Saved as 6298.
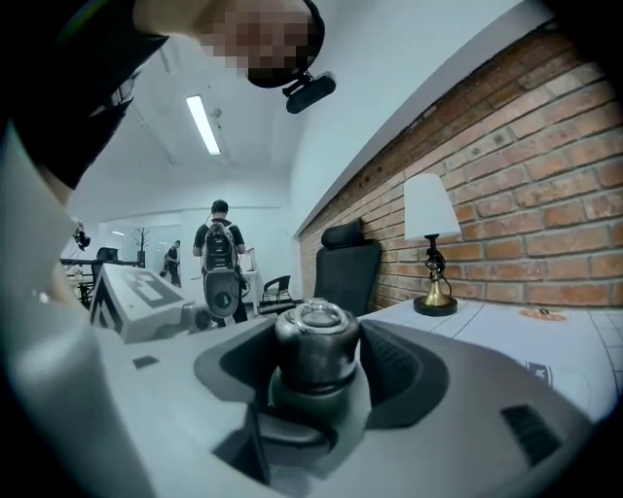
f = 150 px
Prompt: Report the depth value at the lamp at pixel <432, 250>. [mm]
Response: Around 348 mm.

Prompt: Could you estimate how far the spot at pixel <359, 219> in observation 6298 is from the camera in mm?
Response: Around 830 mm.

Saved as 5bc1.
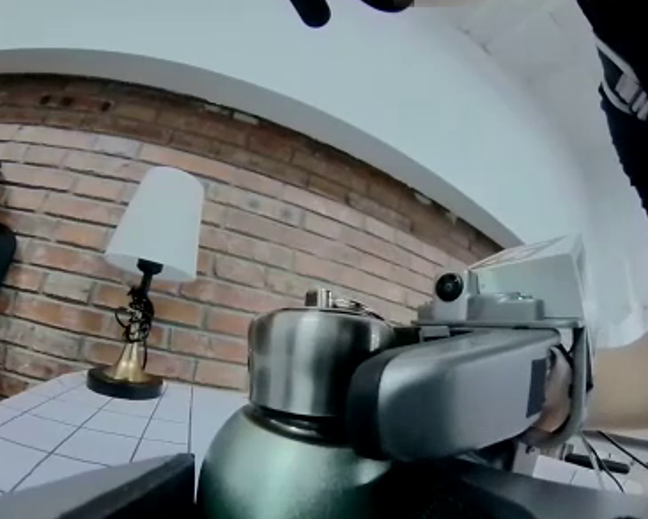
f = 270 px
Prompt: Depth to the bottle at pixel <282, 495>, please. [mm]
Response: Around 60 mm.

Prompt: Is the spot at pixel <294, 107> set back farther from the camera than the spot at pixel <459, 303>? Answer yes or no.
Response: Yes.

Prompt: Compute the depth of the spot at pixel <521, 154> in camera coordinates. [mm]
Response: Around 1116 mm.

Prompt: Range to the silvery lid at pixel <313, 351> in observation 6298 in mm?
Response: Around 79 mm.

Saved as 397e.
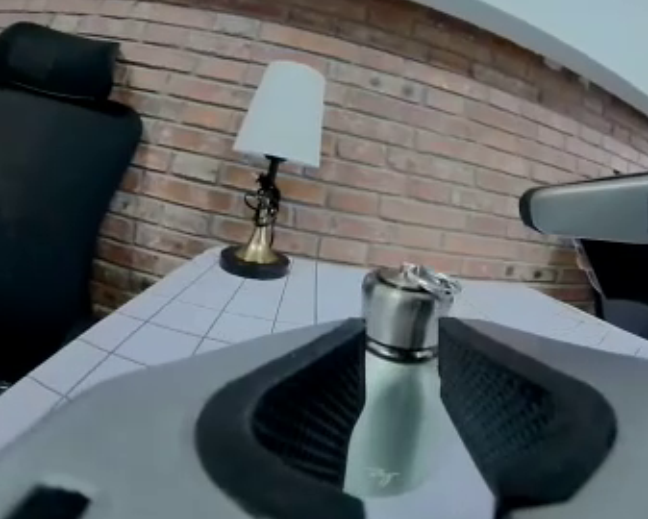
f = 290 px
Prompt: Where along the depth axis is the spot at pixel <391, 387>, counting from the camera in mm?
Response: Around 157 mm.

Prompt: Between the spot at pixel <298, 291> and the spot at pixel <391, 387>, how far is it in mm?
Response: Around 362 mm.

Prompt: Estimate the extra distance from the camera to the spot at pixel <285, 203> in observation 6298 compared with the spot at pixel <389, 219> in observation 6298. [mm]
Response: Around 2571 mm.

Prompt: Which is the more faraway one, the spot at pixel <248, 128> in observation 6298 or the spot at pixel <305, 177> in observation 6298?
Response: The spot at pixel <248, 128> in observation 6298.

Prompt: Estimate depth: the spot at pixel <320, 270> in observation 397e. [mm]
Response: Around 639 mm.

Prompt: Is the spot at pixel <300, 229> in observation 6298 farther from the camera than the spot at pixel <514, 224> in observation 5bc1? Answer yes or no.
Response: Yes.

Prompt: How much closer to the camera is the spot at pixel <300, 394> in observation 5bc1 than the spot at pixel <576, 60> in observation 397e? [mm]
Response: 397 mm.

